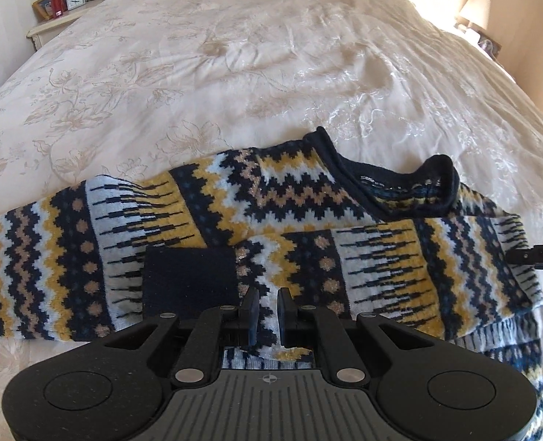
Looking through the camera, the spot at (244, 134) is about 11.0 inches away.
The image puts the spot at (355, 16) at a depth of 26.5 inches.
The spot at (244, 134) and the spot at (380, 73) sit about 12.4 inches from each other.
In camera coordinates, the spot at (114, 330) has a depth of 6.4 inches.
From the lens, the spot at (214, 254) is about 7.9 inches away.
